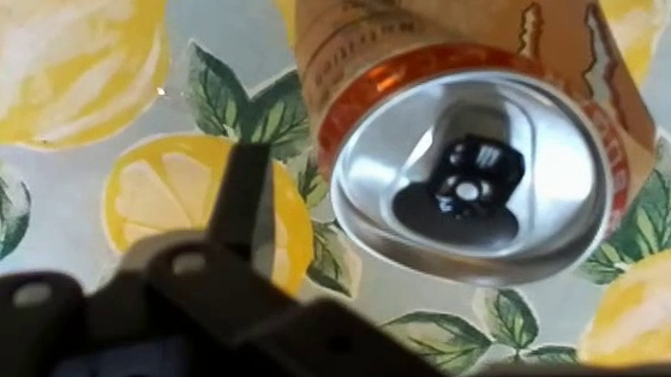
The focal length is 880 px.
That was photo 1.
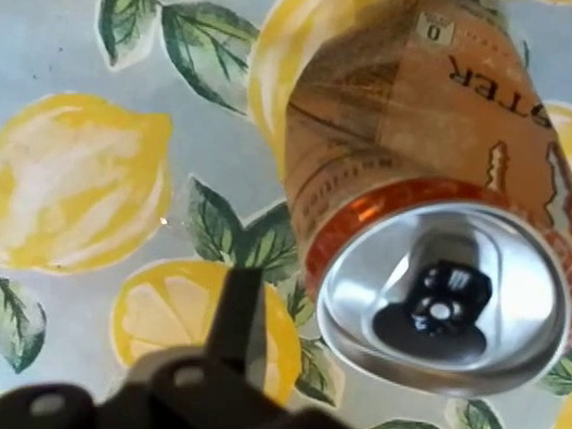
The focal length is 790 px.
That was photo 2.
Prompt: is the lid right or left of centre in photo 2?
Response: right

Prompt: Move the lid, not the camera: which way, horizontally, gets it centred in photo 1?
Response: left

